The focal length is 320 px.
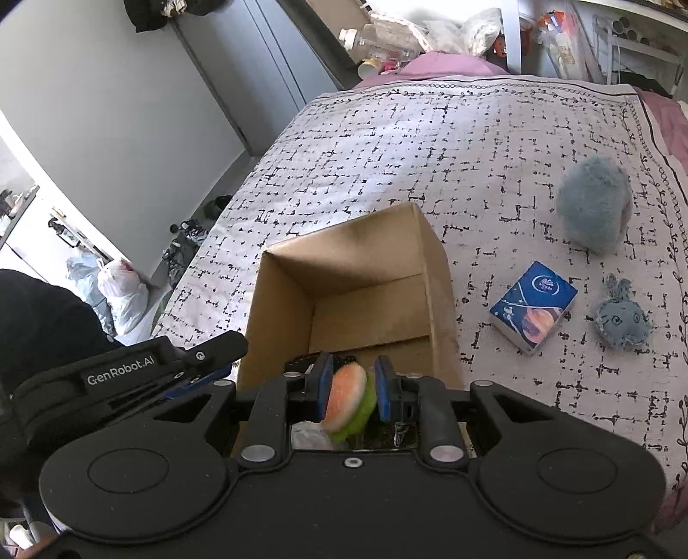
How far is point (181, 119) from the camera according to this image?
1242 mm

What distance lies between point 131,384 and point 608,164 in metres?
0.365

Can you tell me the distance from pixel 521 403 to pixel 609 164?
265 millimetres

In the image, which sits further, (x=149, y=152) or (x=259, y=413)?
(x=149, y=152)

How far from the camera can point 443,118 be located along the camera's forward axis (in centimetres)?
48.7

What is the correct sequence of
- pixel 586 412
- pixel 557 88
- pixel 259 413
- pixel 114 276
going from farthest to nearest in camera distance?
pixel 114 276
pixel 557 88
pixel 586 412
pixel 259 413

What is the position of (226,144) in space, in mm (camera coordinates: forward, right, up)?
(1529, -688, 754)

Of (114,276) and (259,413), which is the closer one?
(259,413)

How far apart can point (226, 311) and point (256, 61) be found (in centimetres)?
130.8

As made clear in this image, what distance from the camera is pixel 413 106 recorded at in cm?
52.9

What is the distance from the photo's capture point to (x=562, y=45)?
57.4 cm

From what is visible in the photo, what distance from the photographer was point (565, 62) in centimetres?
60.9

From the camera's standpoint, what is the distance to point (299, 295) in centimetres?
33.2

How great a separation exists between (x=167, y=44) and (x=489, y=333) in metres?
1.733

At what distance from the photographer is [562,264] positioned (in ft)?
0.879

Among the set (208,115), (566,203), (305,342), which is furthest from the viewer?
(208,115)

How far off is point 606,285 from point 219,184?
1670 millimetres

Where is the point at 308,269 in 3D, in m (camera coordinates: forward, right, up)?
(0.317, -0.045, 0.014)

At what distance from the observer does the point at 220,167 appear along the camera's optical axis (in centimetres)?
152.9

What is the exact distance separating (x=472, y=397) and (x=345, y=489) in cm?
5.0

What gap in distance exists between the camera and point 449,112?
492mm

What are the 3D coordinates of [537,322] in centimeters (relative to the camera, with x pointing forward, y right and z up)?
(22.9, 14.9, -3.1)

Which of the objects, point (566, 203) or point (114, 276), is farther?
point (114, 276)
